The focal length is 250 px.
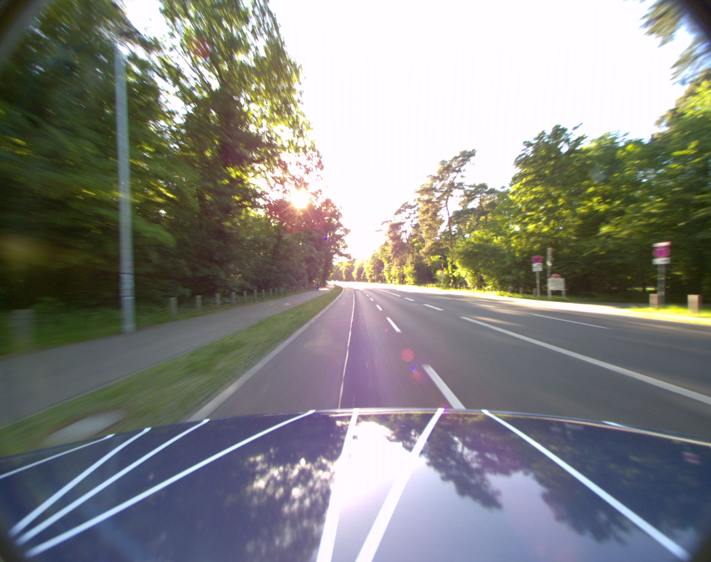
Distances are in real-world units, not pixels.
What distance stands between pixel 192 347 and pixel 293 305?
431 inches

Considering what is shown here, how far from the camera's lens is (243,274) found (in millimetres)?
19503

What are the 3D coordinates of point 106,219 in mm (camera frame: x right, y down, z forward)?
(-6955, -1789, 6945)

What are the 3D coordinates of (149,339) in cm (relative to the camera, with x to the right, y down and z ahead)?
(-597, 160, 718)

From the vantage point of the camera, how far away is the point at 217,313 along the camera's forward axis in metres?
12.7

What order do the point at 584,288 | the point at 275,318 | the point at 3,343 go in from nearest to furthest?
the point at 3,343, the point at 275,318, the point at 584,288

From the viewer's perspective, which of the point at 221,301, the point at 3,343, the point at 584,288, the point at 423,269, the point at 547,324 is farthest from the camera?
the point at 423,269

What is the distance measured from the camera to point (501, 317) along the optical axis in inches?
403

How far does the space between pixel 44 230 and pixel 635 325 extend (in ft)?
62.4

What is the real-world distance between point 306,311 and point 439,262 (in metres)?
50.6

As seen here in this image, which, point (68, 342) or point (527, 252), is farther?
point (527, 252)

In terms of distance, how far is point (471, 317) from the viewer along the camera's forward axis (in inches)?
417

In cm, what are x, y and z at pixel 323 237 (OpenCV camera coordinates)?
(-628, -865, 4684)

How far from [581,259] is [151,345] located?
28.3m

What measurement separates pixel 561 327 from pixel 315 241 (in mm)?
44618

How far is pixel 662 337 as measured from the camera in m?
6.57

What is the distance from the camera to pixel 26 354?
549cm

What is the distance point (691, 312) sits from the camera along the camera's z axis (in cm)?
1201

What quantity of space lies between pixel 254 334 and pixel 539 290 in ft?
87.1

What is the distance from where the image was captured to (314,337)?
769cm

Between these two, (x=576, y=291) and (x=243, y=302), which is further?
(x=576, y=291)

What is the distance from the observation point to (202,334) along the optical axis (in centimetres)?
792
